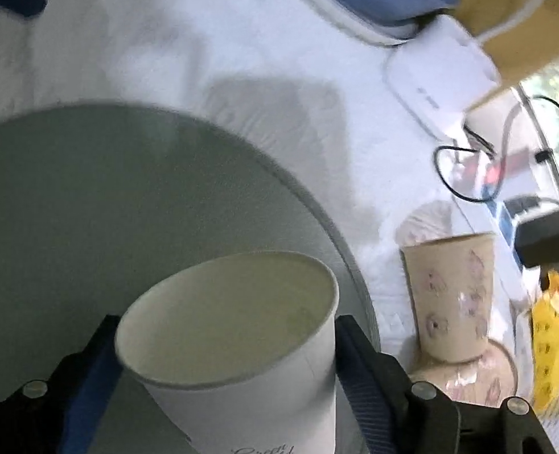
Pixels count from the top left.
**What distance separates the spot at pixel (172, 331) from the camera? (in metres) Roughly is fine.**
0.09

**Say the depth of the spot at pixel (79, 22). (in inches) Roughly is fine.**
6

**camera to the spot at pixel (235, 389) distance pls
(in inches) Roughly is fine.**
3

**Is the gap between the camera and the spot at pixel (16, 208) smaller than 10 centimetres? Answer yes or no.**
no

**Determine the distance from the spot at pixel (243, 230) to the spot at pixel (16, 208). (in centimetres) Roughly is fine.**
12

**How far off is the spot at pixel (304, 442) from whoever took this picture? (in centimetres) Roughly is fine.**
9

